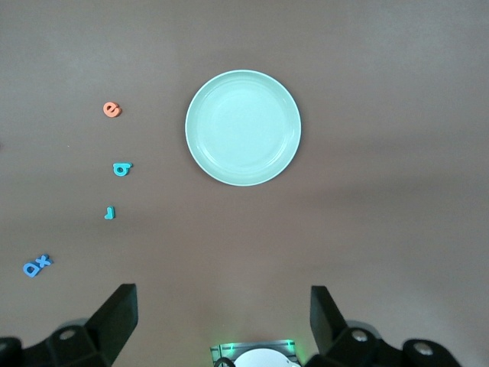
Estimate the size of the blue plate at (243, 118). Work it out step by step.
Physical size ≈ 19.7 cm
Edge pixels: (243, 70), (243, 185)
Apparent size = 185 - 70 = 115 px
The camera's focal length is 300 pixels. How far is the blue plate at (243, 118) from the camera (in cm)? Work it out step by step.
Distance = focal length · physical size / apparent size = 300 · 19.7 / 115 = 51.4 cm
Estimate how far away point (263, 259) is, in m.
0.616
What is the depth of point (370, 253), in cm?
61.2
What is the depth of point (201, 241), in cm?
60.4
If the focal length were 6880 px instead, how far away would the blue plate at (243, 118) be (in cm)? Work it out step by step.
Distance = focal length · physical size / apparent size = 6880 · 19.7 / 115 = 1178.6 cm
